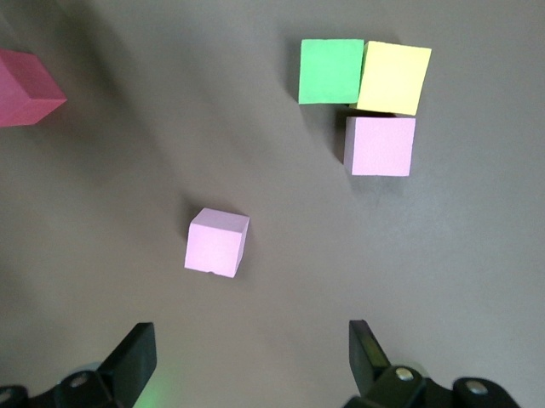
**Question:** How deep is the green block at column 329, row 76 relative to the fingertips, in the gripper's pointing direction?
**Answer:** 18.0 cm

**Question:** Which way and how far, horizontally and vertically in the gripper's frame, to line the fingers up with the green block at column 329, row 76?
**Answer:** right by 6.7 cm and up by 16.8 cm

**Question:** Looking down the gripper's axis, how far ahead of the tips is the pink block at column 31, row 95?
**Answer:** 21.0 cm

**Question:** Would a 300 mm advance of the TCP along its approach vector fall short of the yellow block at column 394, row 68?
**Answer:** no

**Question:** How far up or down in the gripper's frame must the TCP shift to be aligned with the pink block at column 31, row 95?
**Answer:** up by 15.5 cm

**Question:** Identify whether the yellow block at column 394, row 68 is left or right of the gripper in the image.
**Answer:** right

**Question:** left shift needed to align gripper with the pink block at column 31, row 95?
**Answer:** yes

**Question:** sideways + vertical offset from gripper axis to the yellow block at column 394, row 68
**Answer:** right by 12.9 cm and up by 17.4 cm

